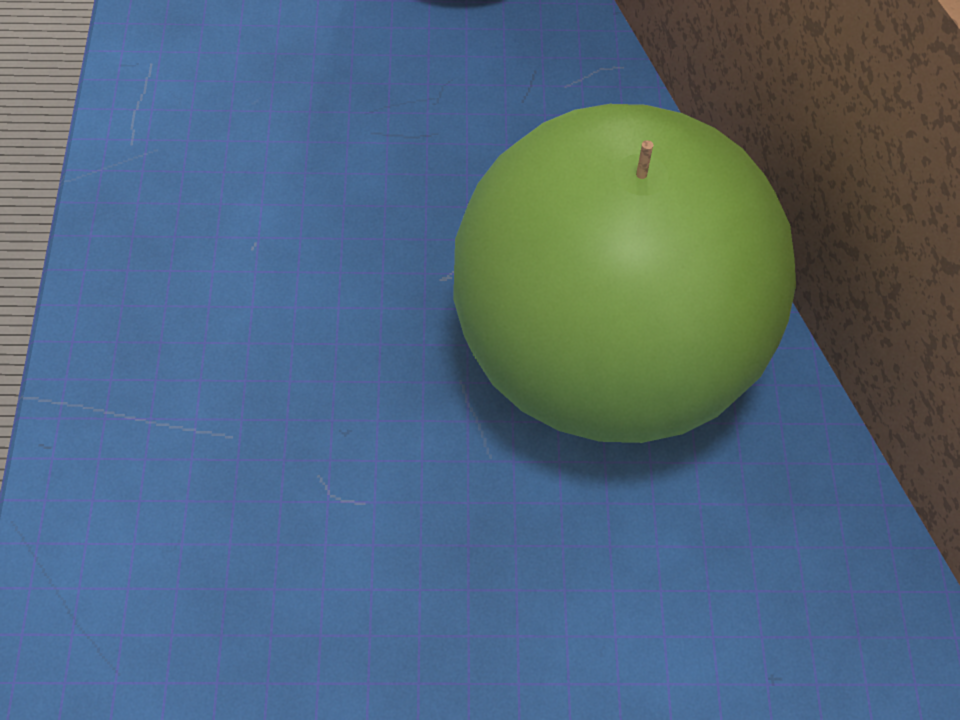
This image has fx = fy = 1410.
Input: What's the distance between pixel (374, 429) and pixel (597, 276)? Use inches. Round it.
Output: 3 inches
Input: Can you tell if pixel (602, 481) is closer to the camera than pixel (582, 39)? (Y/N)
Output: Y
Input: Is pixel (597, 276) farther from the camera than pixel (374, 429)? (Y/N)
Output: N
Input: Find the distance between pixel (541, 415) and the camera. Use inches. Round it.
Output: 13 inches
Input: Tell me the distance from the viewpoint to pixel (430, 132). Use inches. Round it.
Output: 17 inches
Input: Is pixel (837, 69) more than 6.5 inches from where the picture was taken? (Y/N)
Output: Y
Input: Pixel (541, 415) and pixel (582, 39): distance? Use inches. Round it.
Output: 6 inches
Input: Next, the distance between pixel (602, 481) and pixel (837, 69). Use inches. Round it.
Output: 5 inches
